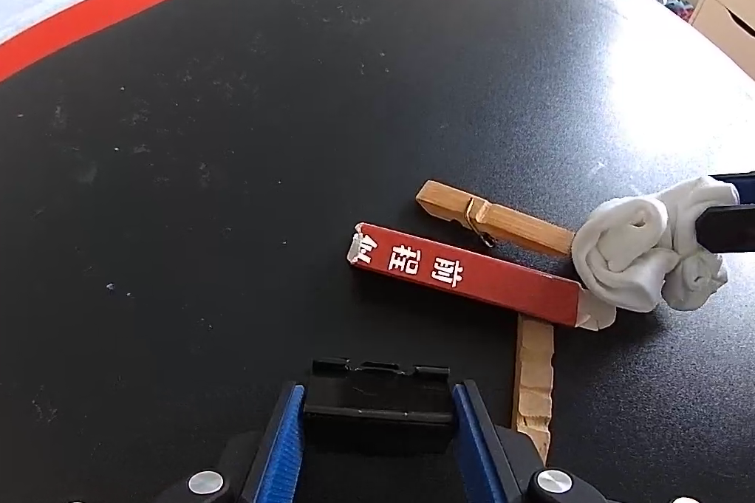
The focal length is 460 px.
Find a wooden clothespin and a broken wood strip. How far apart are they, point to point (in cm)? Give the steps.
Wooden clothespin: pixel (493, 220), depth ≈ 16.0 cm
Broken wood strip: pixel (533, 375), depth ≈ 14.0 cm
Offset in the image plane ≈ 5.3 cm
Depth offset = 16.0 - 14.0 = 2.0 cm
Total distance = sqrt(offset in the image plane^2 + depth offset^2) = sqrt(5.3^2 + 2.0^2) = 5.7 cm
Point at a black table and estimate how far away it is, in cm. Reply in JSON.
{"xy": [152, 197], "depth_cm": 16.5}
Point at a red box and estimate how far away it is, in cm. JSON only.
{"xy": [466, 271], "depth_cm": 14.4}
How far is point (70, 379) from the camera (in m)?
0.127
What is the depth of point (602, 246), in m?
0.144
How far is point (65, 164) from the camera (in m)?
0.171
